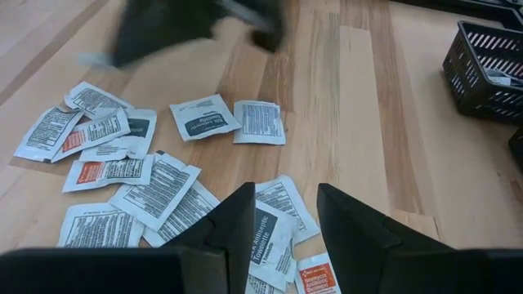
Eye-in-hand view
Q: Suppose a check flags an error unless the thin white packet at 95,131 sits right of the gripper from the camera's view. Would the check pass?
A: no
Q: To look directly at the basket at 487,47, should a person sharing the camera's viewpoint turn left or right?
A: right
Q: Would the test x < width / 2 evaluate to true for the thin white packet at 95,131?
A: yes
